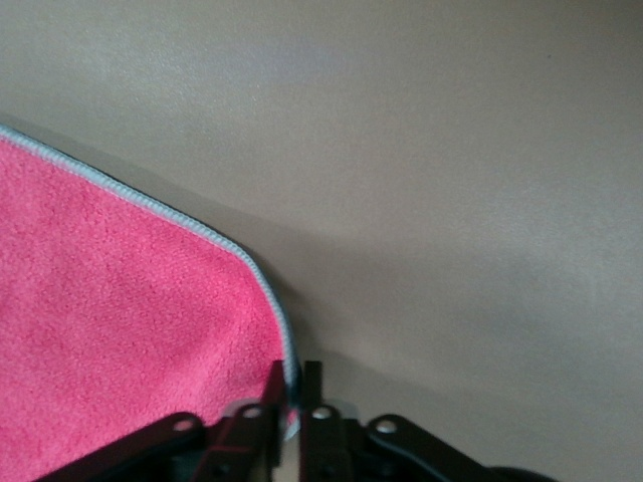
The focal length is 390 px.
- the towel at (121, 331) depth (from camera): 7.0 inches
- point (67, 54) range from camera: 6.5 inches
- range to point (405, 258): 6.9 inches
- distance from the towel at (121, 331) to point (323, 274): 3.8 inches
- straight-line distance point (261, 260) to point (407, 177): 2.9 inches
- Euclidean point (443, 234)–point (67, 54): 7.1 inches
